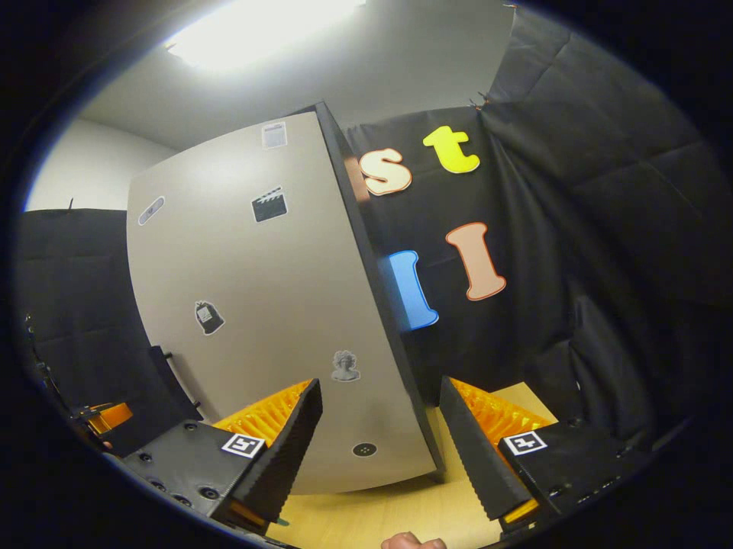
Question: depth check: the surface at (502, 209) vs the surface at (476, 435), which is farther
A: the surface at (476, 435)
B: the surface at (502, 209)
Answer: B: the surface at (502, 209)

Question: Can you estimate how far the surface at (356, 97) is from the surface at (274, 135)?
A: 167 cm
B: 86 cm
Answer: B: 86 cm

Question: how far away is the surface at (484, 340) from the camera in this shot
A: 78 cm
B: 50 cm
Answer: A: 78 cm

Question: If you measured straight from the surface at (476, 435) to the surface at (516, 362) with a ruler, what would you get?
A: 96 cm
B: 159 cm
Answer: A: 96 cm

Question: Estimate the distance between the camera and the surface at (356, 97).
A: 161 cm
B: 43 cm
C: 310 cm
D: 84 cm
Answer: D: 84 cm

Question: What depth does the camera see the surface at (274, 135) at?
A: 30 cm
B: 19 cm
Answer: A: 30 cm

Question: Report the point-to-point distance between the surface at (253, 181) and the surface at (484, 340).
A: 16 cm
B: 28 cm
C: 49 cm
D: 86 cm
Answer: D: 86 cm

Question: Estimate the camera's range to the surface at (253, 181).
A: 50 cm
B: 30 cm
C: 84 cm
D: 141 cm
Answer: B: 30 cm

